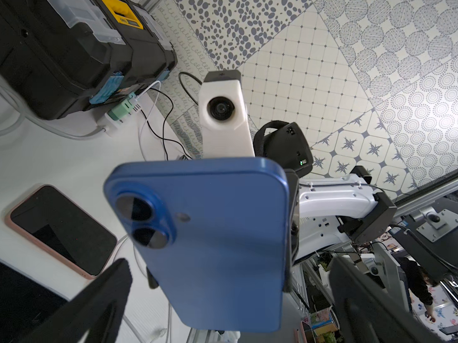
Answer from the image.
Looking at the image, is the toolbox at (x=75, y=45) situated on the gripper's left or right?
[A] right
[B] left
[B] left
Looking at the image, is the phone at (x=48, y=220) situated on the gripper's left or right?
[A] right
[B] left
[B] left
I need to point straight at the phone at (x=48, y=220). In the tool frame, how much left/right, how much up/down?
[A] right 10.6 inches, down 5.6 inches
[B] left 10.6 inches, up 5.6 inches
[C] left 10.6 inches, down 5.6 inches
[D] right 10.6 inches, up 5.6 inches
[C] left 10.6 inches, down 5.6 inches
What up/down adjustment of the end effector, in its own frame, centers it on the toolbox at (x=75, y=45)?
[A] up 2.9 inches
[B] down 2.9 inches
[A] up 2.9 inches
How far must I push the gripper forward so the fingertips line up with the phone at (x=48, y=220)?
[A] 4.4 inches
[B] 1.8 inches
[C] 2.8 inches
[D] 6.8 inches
[D] 6.8 inches
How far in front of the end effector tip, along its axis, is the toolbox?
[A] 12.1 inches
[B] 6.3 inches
[A] 12.1 inches
